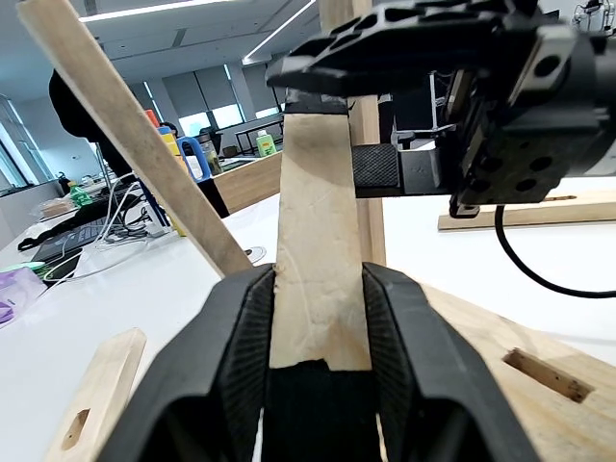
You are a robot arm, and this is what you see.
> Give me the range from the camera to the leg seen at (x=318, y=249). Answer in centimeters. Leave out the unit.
9.8
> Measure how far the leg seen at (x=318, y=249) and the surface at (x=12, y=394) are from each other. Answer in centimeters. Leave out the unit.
38.4
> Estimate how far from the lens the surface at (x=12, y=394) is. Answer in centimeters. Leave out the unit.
28.5
